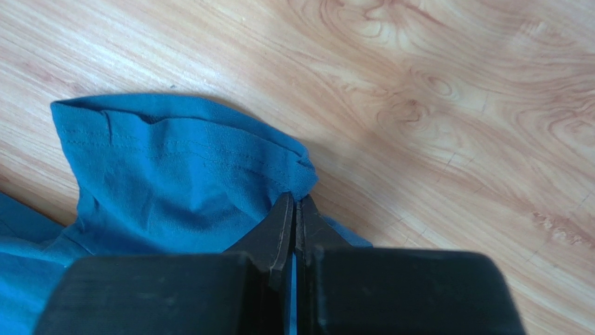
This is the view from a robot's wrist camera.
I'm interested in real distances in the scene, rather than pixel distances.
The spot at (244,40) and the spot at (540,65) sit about 0.142 metres from each other.
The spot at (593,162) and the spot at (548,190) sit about 0.023 metres from each other.
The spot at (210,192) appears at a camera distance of 0.167 metres.
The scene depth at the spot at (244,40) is 0.150 metres.
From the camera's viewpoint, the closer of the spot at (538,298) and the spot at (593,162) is the spot at (593,162).
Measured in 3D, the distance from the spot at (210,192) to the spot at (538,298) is 0.198 metres.
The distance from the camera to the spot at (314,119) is 0.158 metres.
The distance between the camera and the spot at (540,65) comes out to 0.139 metres.
